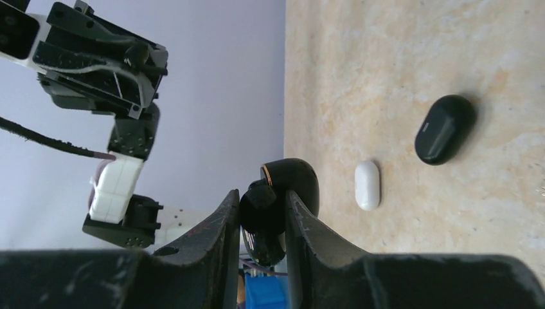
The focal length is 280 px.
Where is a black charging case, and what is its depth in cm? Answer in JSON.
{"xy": [451, 118], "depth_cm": 22.7}
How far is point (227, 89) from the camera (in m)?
0.86
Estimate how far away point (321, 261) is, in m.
0.06
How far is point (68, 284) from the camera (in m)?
0.03
